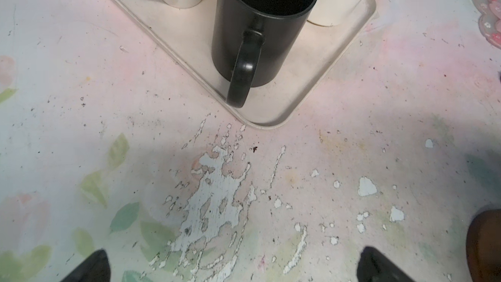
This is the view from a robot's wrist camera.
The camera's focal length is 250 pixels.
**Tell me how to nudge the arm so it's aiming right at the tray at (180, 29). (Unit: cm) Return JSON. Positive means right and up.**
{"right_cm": -6.2, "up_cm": 3.0}

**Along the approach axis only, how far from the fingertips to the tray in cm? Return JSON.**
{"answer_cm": 23.5}

